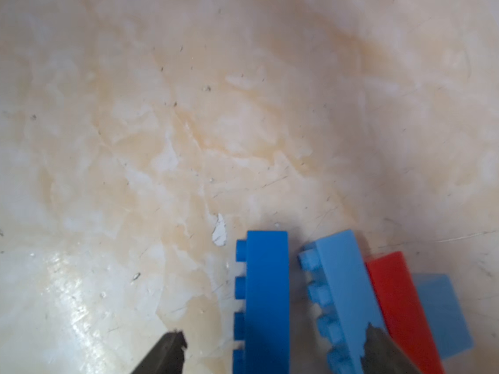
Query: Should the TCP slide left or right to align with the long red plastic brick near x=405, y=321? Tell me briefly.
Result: Pretty sure it's right.
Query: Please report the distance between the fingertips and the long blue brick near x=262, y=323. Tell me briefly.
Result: Close to 3.1 centimeters.
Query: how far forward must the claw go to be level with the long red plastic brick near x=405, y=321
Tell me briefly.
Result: 3.2 centimeters along the approach axis.
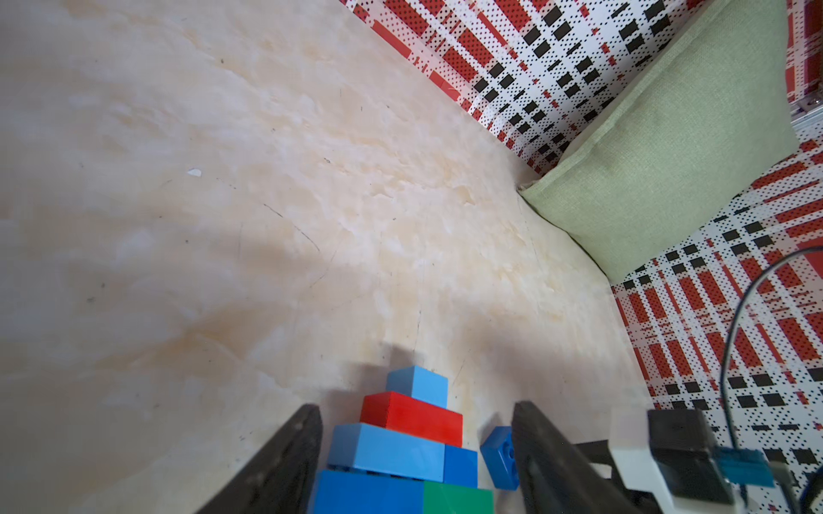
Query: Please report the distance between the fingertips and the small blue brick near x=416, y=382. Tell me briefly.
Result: Close to 9.9 centimeters.
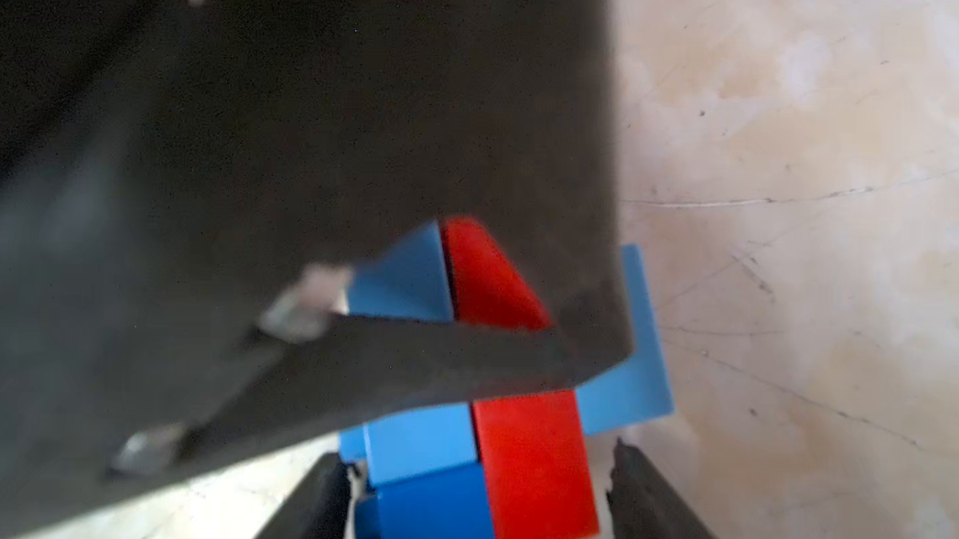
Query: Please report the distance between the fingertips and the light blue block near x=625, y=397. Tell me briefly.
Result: Close to 3.6 centimeters.
